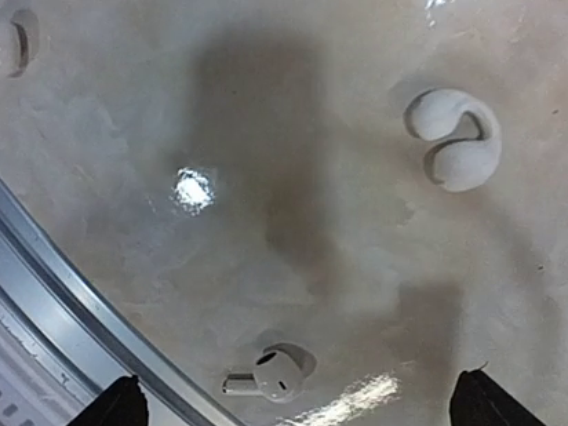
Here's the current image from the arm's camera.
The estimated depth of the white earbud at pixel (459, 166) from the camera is 12 cm.
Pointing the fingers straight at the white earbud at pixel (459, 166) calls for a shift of 4 cm right and 4 cm up.
